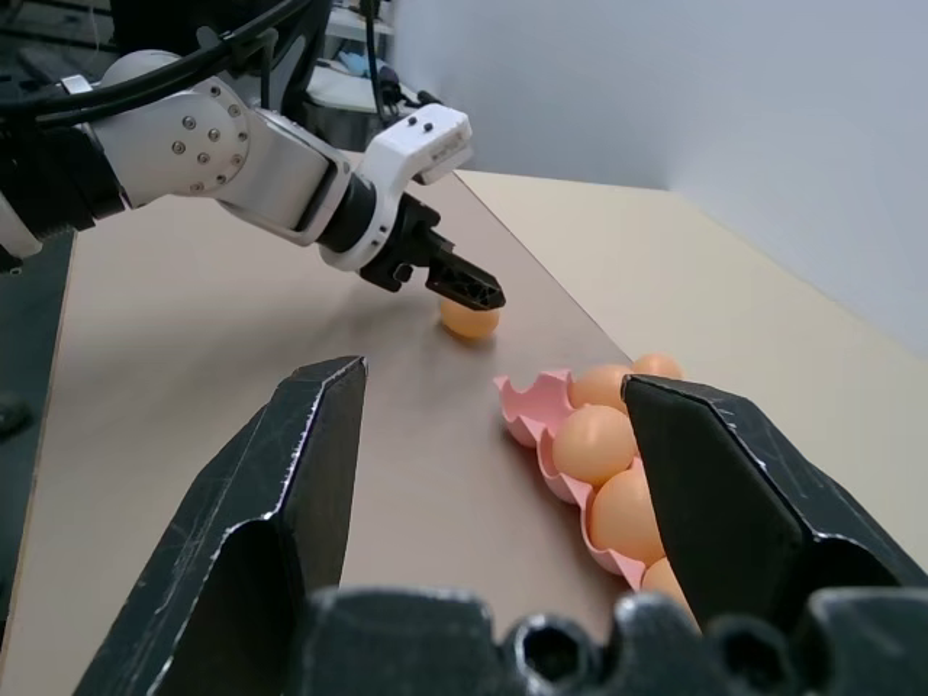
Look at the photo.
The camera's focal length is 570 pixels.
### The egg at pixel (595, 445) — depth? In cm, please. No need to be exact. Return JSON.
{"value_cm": 29}

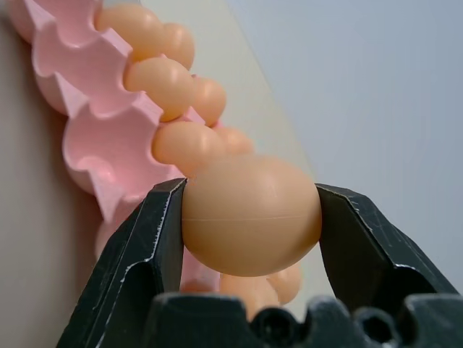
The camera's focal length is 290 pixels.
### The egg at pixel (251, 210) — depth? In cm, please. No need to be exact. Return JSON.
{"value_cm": 8}

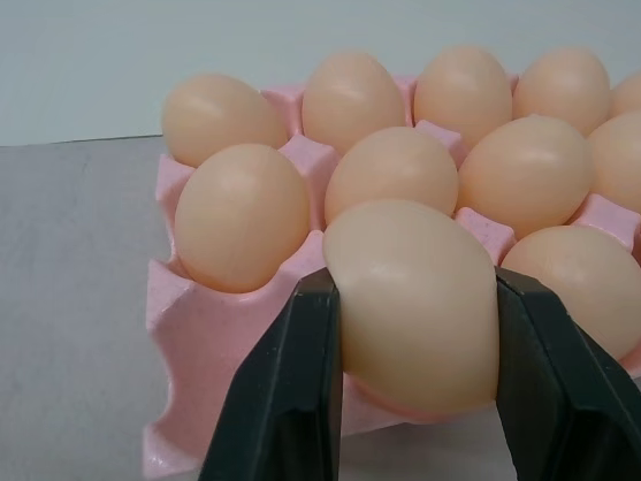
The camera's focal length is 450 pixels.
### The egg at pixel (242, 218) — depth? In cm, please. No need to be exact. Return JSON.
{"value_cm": 12}

